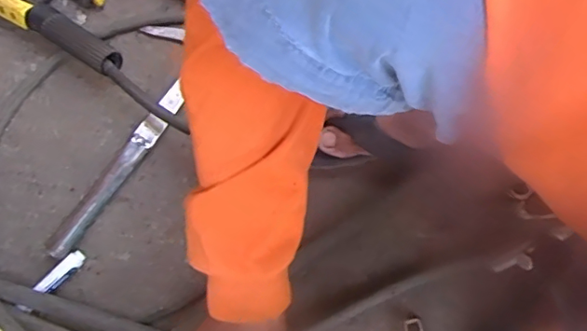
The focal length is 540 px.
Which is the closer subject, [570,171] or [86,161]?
[570,171]

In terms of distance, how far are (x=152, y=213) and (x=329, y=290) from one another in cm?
19.5

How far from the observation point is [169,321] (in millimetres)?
513

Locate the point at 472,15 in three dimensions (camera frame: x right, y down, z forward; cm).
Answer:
(6.0, -5.0, 17.8)

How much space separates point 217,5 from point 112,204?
39.5 centimetres

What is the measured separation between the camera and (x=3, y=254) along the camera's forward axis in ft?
1.798

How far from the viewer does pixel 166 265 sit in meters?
0.539

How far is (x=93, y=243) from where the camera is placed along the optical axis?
54.5 cm

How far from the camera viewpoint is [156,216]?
1.827ft

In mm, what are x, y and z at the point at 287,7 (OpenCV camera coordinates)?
(-2, -55, 191)

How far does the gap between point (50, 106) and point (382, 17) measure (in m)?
0.519

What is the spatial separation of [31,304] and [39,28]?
0.289 m

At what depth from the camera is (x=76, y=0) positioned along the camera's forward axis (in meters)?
0.650

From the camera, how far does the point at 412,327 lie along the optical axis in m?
0.490

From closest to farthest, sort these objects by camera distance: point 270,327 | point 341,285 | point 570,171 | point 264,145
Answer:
point 570,171 < point 264,145 < point 270,327 < point 341,285

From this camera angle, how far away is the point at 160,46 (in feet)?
2.042

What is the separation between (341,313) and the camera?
0.504 m

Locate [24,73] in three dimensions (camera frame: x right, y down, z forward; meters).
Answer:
(-0.296, -0.102, 0.619)

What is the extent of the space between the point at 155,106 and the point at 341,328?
29.2cm

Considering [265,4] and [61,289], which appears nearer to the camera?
[265,4]

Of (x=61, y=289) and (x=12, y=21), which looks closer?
(x=61, y=289)

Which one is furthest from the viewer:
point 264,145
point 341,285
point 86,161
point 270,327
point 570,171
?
point 86,161

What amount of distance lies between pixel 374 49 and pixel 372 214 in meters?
0.366
